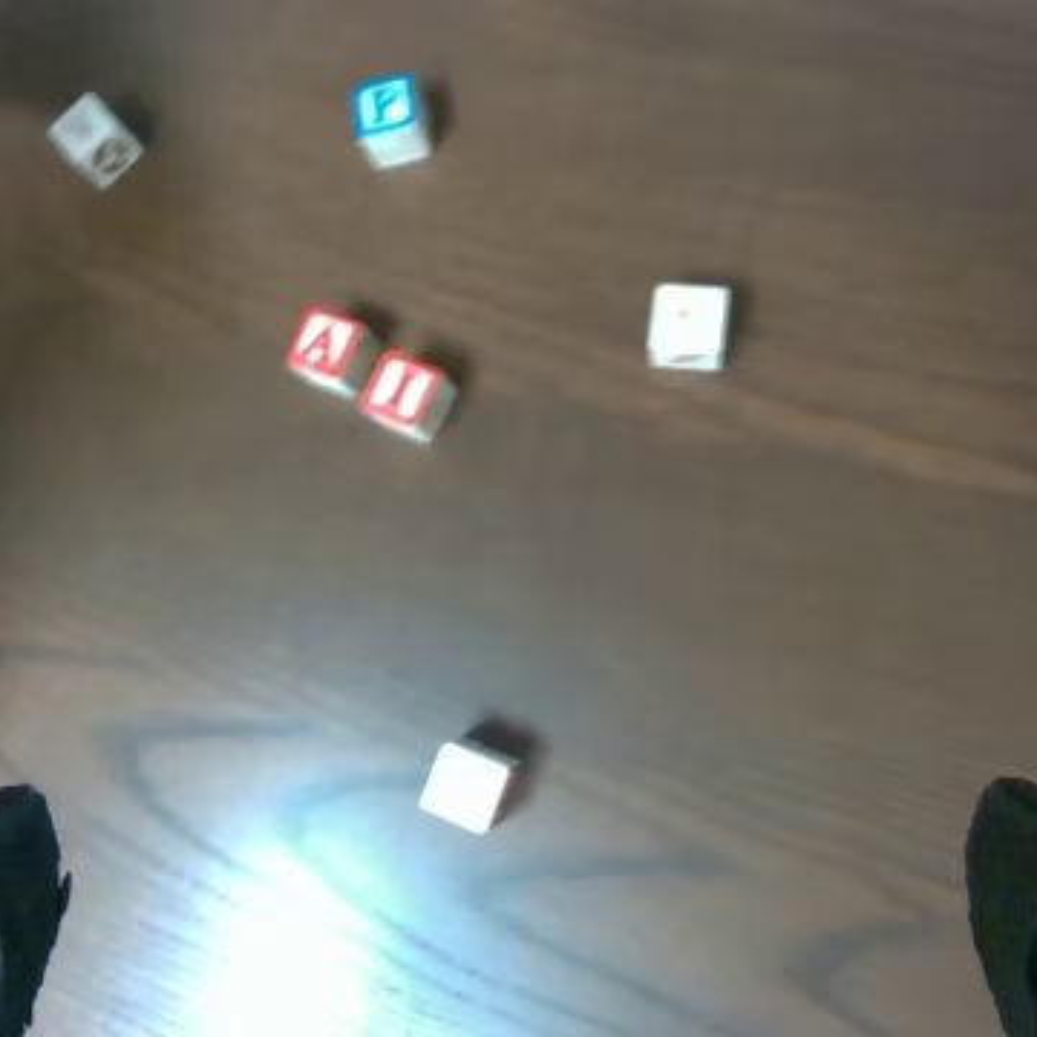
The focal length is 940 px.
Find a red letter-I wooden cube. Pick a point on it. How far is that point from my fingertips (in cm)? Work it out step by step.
Where the fingertips would meet: at (496, 857), depth ≈ 9.5 cm
Red letter-I wooden cube: at (338, 347), depth ≈ 44.3 cm
Forward = object depth − fingertip depth = 44.3 − 9.5 = 34.8 cm
Right of the fingertips ≈ -7.6 cm
Down from the fingertips ≈ -11.4 cm
Straight-line distance = √(forward² + right² + down²) = √(34.8² + (-7.6)² + (-11.4)²) = 37.4 cm
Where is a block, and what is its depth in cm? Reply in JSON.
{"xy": [93, 139], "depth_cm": 49.5}
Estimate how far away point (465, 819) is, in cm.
39.4
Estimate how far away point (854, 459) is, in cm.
41.4
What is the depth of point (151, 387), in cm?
49.5
